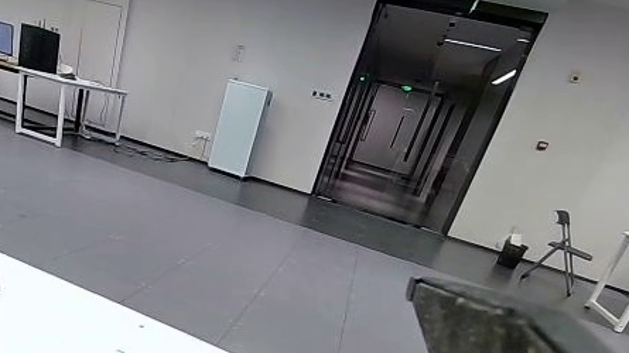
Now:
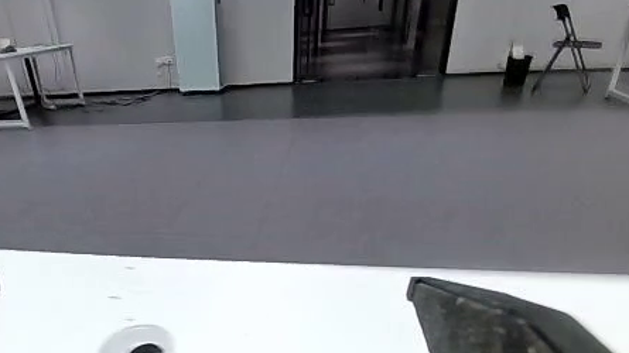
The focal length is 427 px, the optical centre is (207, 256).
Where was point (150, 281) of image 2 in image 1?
[156, 347]
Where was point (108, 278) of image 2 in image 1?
[116, 330]
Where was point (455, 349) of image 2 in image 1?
on the gripper
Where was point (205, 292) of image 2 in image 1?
out of view
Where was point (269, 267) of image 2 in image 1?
out of view
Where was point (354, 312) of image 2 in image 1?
out of view
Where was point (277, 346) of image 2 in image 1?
out of view
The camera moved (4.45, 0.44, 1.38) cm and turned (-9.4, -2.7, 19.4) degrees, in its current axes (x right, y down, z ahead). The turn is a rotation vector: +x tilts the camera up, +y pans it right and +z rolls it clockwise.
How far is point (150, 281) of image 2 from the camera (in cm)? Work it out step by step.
Match in image 1: (156, 347)
Lens distortion: small
With the camera's turn undone = (156, 347) rotated by (9.4, 2.7, -19.4) degrees = (198, 285)
Shift in x = 198 - 150 = 48 px
Pixels from centre = 198 - 207 = -9 px
Depth = (focal length * move right - pixels from centre * move ahead) / shift = (427 * 4.45 - (-9) * 1.38) / 48 = (1900.15 - (-12.42)) / 48 = 1912.57 / 48 = 39.8 cm
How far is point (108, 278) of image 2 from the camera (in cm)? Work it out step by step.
Match in image 1: (116, 330)
Lens distortion: small
With the camera's turn undone = (116, 330) rotated by (9.4, 2.7, -19.4) degrees = (155, 282)
Shift in x = 155 - 108 = 47 px
Pixels from centre = 155 - 207 = -52 px
Depth = (focal length * move right - pixels from centre * move ahead) / shift = (427 * 4.45 - (-52) * 1.38) / 47 = (1900.15 - (-71.76)) / 47 = 1971.91 / 47 = 42.0 cm
